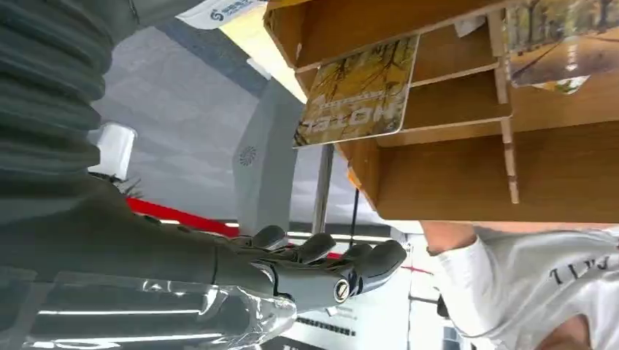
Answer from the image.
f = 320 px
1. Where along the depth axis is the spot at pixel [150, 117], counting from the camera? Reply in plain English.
Maybe 242.4 cm.
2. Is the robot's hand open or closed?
The hand looks open, with its dark fingers extended and nothing visibly held in them.
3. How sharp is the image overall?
Somewhat soft and low-resolution
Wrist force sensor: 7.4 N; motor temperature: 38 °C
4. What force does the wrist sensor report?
7.4 N
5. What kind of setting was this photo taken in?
It is an indoor space with a wooden shelf unit with compartments and a grey floor.
